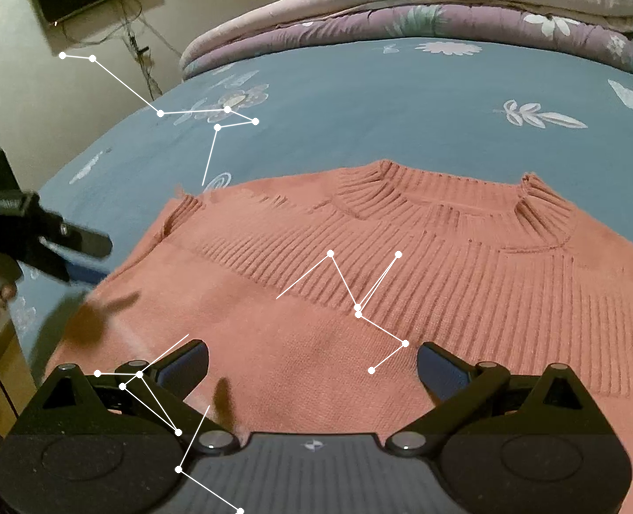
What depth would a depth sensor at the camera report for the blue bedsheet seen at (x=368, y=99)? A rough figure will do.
About 42 cm from the camera.

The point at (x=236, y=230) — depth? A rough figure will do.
Somewhere near 25 cm.

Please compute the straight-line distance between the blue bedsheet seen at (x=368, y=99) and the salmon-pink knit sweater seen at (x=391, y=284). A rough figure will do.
Roughly 34 cm.

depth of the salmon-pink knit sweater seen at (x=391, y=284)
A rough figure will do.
The camera is 18 cm from the salmon-pink knit sweater seen at (x=391, y=284).

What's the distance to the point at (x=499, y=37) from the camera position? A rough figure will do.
55 cm from the camera.

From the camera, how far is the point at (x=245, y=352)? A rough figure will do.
That's 17 cm.

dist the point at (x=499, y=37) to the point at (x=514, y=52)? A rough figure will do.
Close to 11 cm.

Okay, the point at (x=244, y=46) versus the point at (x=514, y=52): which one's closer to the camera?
The point at (x=514, y=52) is nearer the lens.

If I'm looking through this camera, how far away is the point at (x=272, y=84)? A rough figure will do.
Depth: 60 cm.

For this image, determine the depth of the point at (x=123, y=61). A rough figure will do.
135 cm or so.

